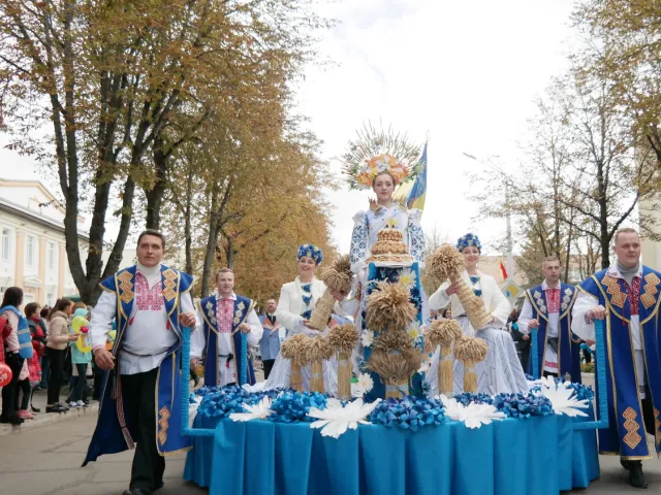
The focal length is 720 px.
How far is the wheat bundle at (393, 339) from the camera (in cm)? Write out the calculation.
Opposite edges: (373, 342), (413, 340)
Real size: about 34.9 cm
Size in pixels = sqrt((413 - 373)^2 + (342 - 340)^2) = 40 px
Distance = focal length * real size / size in pixels = 720 * 34.9 / 40 = 628.2 cm
